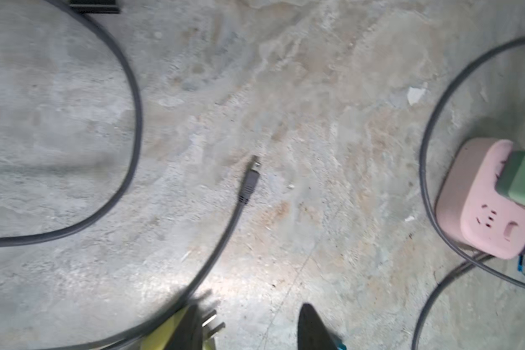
Work out how far left or right the loose plug at pixel (251, 177) is from the claw. Reply in plain English.
0.2 cm right, more or less.
From the tips of the fingers, how far forward along the approach axis is the loose plug at pixel (251, 177)? Reply in plain English.
Looks like 13.2 cm.
